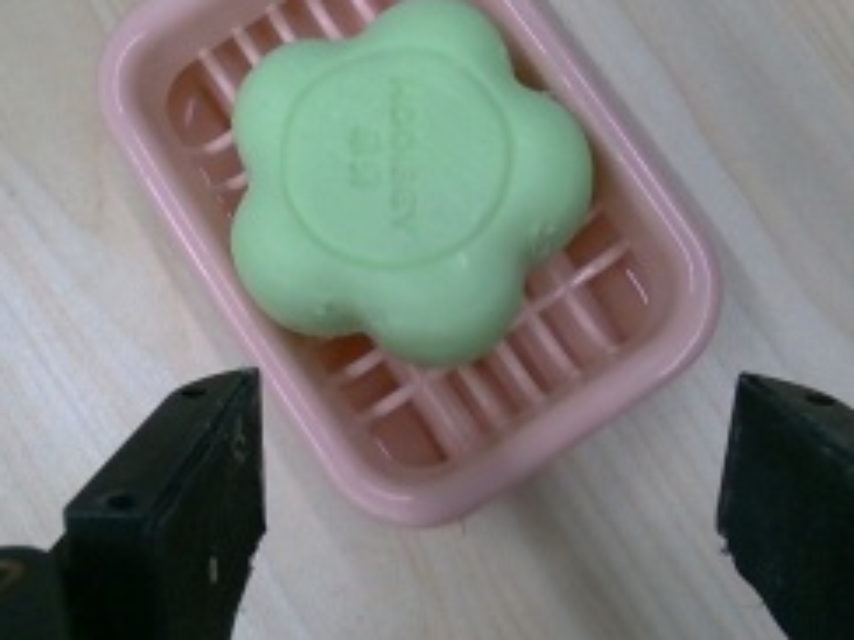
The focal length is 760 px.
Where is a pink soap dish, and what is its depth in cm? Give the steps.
Location: (428, 438)
Opposite edges: (225, 314), (586, 68)
Apparent size = √((586 − 225)² + (314 − 68)²) = 437 px
Physical size ≈ 8.5 cm
Distance from the camera = focal length × physical size / apparent size = 760 × 8.5 / 437 = 14.8 cm
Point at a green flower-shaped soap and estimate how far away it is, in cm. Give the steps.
Location: (418, 162)
Opposite edges: (267, 57), (517, 307)
Apparent size = √((517 − 267)² + (307 − 57)²) = 354 px
Physical size ≈ 6.1 cm
Distance from the camera = focal length × physical size / apparent size = 760 × 6.1 / 354 = 13.1 cm
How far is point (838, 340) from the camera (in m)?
0.167
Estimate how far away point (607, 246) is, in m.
0.157
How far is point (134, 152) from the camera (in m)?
0.150
